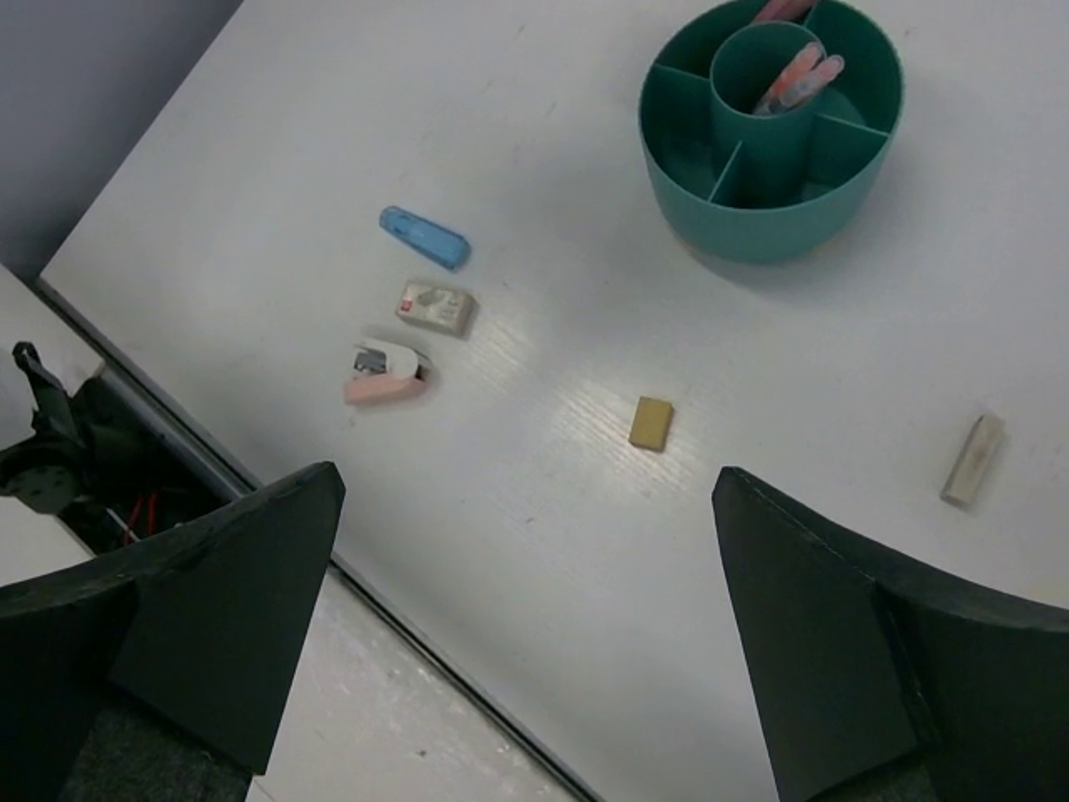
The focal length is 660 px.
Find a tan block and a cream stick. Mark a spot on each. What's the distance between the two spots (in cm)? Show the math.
Tan block: at (652, 423), depth ≈ 44.0 cm
Cream stick: at (974, 460), depth ≈ 38.1 cm
Gap in the image plane ≈ 18.2 cm
Depth gap = 44.0 − 38.1 = 5.9 cm
Distance = √(gap in the image plane² + depth gap²) = √(18.2² + 5.9²) = 19.1 cm
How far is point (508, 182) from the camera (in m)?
0.52
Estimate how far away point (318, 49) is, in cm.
61.3
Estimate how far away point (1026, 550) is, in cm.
37.6
